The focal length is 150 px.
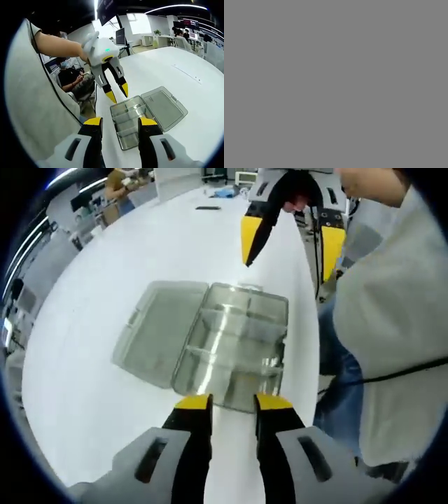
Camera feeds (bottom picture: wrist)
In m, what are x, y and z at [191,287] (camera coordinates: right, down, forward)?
(-0.064, -0.072, 0.231)

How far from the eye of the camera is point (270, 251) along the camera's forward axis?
0.339 m

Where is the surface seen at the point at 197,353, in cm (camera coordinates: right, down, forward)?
(-4.2, 2.8, 18.1)

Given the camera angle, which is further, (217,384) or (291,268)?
(291,268)

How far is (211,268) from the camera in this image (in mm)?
296

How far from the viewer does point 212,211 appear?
0.484 m

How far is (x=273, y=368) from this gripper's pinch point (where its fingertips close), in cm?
6.2

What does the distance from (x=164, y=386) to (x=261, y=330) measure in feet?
0.473

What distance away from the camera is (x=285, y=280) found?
29.1cm

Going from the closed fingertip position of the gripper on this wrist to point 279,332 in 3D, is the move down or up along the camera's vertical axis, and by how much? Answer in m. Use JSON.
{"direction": "up", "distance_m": 0.049}

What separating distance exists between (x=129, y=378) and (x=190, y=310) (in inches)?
5.91

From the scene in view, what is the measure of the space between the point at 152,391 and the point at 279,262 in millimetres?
367

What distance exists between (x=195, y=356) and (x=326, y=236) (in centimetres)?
20.5

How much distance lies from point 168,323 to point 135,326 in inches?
2.44

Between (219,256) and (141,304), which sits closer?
(141,304)

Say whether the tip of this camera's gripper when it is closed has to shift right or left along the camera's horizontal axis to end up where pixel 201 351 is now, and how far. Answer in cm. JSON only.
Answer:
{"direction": "left", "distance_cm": 3.1}

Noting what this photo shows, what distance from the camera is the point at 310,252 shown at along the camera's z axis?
166.7 centimetres

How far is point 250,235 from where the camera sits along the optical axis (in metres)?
0.111

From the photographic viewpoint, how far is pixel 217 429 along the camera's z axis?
0.544 feet

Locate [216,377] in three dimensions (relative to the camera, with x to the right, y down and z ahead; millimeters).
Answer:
(-20, 64, 199)

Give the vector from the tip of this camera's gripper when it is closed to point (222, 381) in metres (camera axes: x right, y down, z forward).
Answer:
(-0.009, 0.019, 0.072)

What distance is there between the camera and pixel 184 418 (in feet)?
0.239

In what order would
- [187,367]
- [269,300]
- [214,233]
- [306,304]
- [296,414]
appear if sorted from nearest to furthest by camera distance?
[296,414] < [187,367] < [269,300] < [306,304] < [214,233]

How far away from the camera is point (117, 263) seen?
0.320 meters

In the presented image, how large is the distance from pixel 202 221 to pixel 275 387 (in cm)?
55.2

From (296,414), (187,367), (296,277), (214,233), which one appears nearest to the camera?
(296,414)

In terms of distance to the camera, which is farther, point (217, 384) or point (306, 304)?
point (306, 304)
